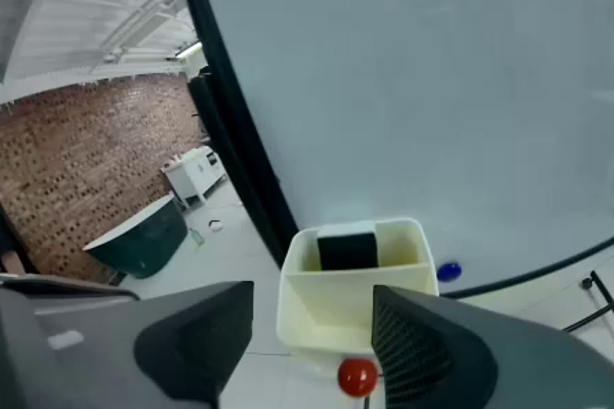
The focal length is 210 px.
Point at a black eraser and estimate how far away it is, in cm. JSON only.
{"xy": [346, 248], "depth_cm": 18.8}
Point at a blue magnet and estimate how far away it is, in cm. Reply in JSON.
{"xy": [448, 274], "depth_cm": 19.8}
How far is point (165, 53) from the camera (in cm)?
261.0
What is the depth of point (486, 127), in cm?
12.9
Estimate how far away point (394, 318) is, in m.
0.071
